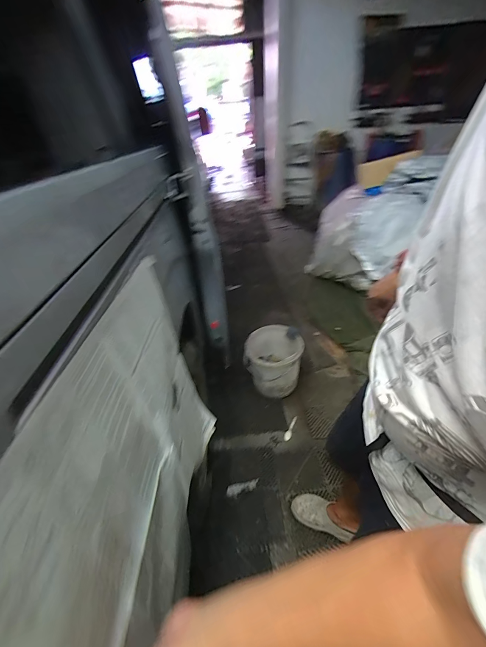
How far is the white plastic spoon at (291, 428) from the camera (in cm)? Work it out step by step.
Opposite edges: (296, 416), (285, 441)
Real size across the view ≈ 14.6 cm
Apparent size = √((296 - 285)² + (441 - 416)²) = 27 px
Focal length ≈ 300 px
Distance from the camera = focal length · real size / apparent size = 300 · 14.6 / 27 = 162.2 cm
